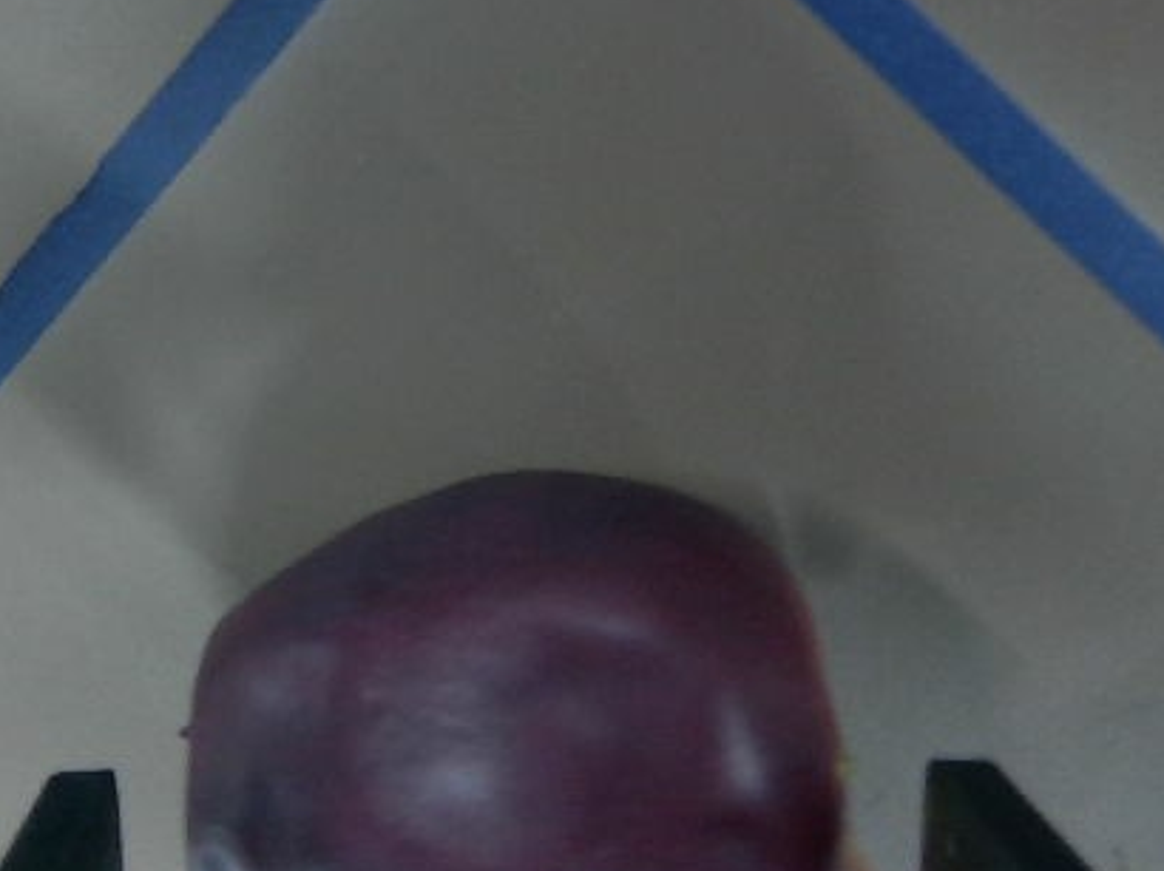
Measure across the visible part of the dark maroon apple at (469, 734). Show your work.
Real span ~ 9.1 cm
Edges: (188, 734), (836, 734)
Apparent span = 836 - 188 = 648 px
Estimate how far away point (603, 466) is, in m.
0.196
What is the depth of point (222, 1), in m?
0.186
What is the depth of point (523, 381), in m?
0.195
